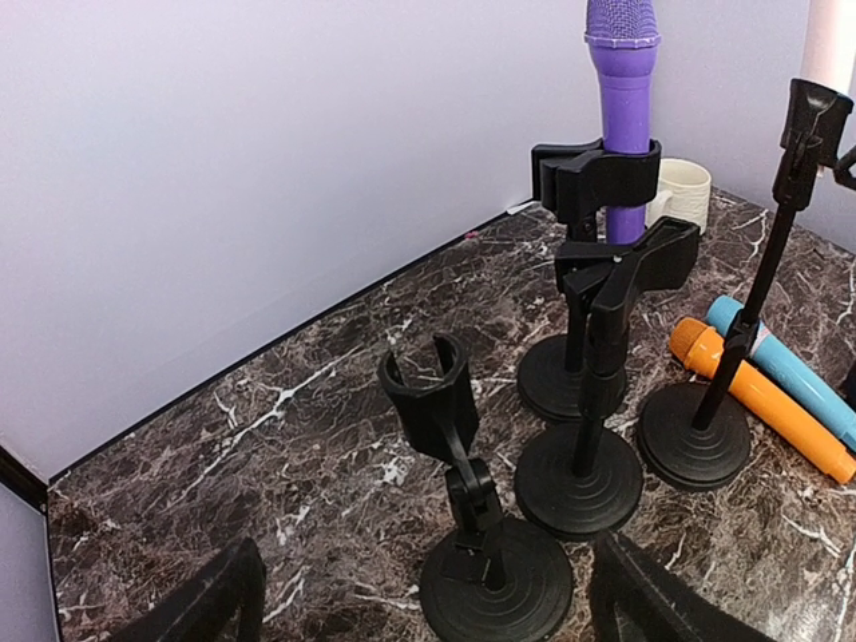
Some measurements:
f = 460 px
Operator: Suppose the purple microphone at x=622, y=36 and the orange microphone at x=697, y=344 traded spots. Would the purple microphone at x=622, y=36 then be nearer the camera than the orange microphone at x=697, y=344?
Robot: No
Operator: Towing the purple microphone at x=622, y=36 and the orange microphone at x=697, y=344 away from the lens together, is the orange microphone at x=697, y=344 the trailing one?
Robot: No
